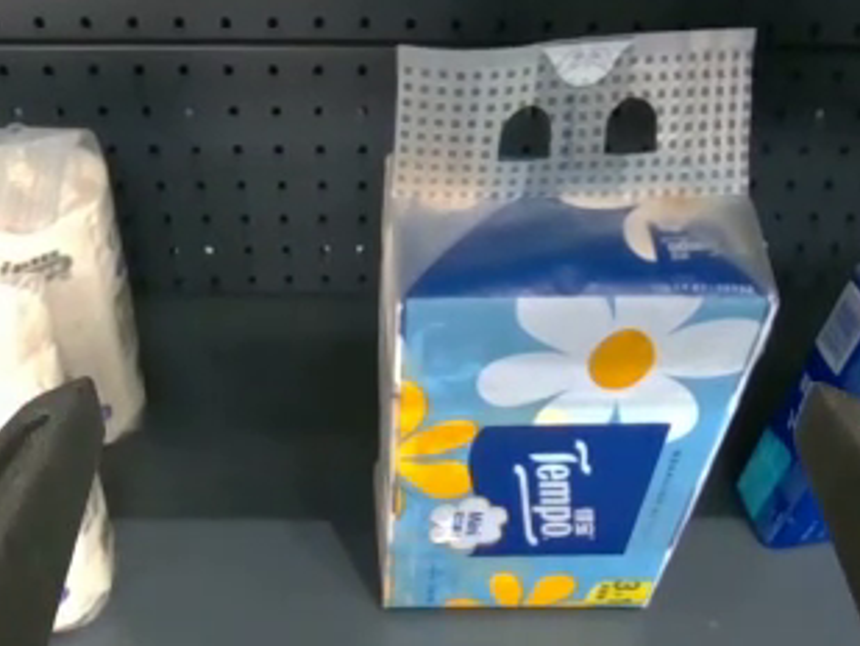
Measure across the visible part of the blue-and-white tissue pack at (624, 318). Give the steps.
True size ≈ 13.7 cm
Edges: (382, 318), (769, 318)
Size in pixels = 769 - 382 = 387 px
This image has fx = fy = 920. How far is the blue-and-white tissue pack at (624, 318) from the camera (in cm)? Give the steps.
Depth = focal length · true size / size in pixels = 920 · 13.7 / 387 = 32.6 cm
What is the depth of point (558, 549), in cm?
42.1
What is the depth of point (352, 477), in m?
0.518
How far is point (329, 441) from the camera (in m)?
0.536
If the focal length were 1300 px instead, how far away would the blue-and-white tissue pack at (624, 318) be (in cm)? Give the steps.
Depth = focal length · true size / size in pixels = 1300 · 13.7 / 387 = 46.0 cm
